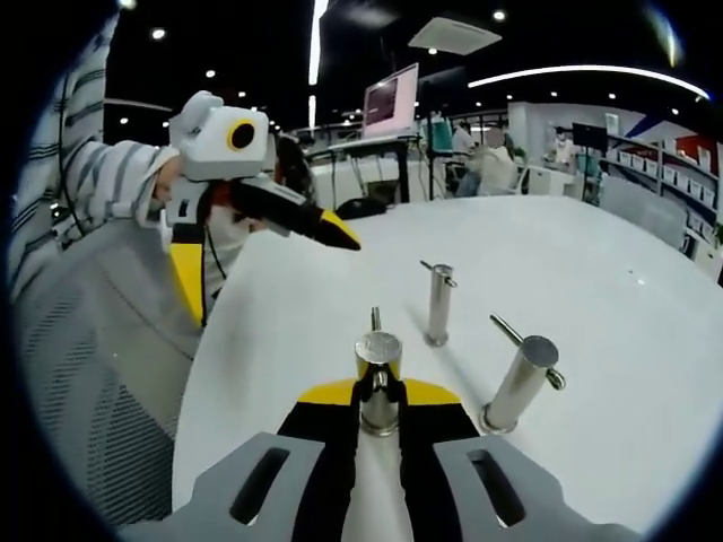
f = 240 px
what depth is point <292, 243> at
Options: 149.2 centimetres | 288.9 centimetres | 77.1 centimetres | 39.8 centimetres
39.8 centimetres
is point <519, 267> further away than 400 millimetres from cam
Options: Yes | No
No
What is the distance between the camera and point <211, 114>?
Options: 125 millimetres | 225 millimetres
125 millimetres
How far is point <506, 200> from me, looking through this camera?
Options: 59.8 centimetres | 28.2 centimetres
59.8 centimetres
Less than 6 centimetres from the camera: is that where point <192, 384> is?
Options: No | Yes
No
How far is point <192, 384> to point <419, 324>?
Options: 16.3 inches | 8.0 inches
8.0 inches
